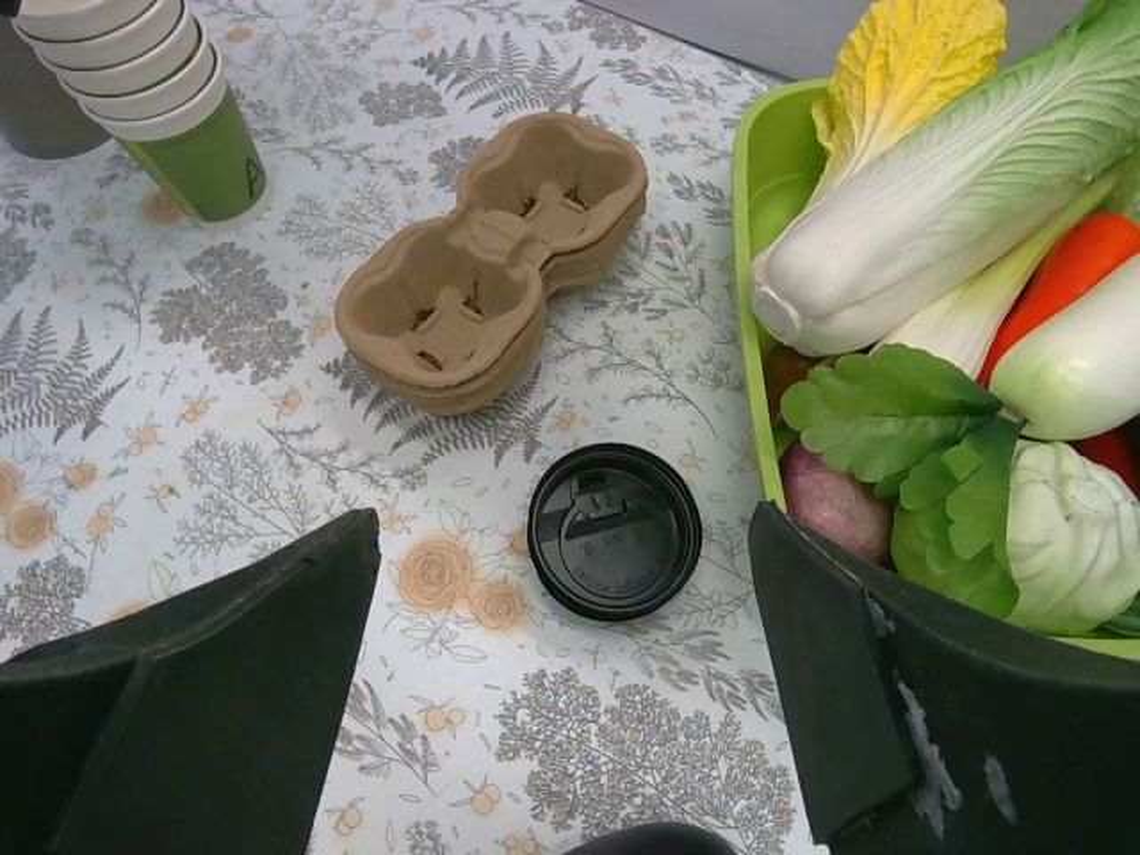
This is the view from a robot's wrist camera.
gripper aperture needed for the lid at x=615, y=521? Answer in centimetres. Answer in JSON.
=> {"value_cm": 9.2}
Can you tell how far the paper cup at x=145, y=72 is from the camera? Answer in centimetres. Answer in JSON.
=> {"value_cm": 39.2}
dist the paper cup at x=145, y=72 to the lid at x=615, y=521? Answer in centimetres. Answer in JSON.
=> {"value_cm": 36.6}
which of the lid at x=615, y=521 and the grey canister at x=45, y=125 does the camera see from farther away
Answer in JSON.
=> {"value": "grey canister"}
